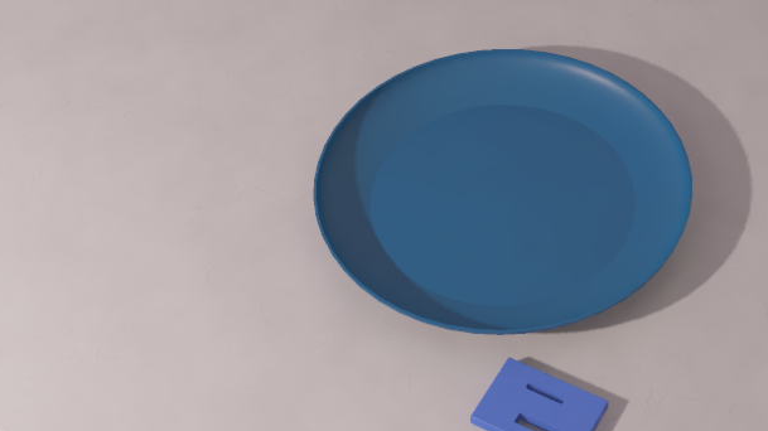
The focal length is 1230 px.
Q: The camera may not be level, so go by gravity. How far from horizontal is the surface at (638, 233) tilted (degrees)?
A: 18
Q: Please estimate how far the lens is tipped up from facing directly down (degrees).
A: 41
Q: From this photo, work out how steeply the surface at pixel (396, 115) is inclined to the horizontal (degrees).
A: 23
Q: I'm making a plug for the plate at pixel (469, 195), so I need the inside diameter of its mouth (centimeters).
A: 24
